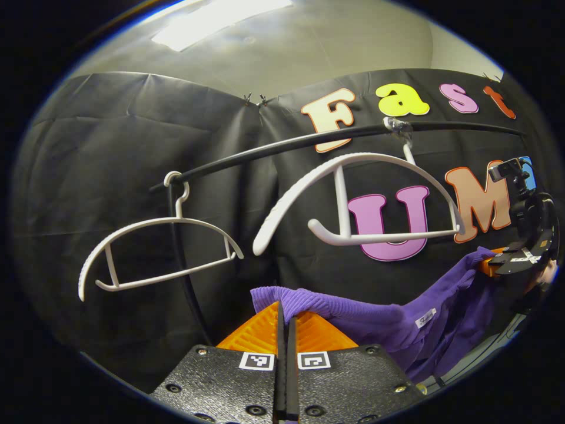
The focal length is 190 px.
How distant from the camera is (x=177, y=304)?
0.416 meters

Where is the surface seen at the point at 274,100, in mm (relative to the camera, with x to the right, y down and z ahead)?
(-48, -698, 875)

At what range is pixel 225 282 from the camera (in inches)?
20.62

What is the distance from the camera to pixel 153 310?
358mm

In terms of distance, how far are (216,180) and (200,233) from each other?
215 mm

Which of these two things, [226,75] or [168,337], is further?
[226,75]

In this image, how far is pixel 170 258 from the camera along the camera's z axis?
0.443 m

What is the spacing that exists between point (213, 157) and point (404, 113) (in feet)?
2.506

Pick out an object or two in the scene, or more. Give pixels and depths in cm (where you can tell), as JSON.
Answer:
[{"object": "black rail", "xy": [275, 147], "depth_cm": 24.0}, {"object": "bare white hanger", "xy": [358, 200]}]

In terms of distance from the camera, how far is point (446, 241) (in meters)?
0.457

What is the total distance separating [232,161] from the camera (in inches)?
9.97

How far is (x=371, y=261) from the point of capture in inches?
23.50

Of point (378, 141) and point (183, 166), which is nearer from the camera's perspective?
point (183, 166)

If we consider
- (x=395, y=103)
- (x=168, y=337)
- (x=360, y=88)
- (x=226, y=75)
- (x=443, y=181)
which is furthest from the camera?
(x=226, y=75)

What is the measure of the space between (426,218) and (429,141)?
0.322 m

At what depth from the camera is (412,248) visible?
528mm

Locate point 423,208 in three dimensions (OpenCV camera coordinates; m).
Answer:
(0.486, -0.014, 0.518)

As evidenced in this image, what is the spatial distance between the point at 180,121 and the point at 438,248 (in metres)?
1.028
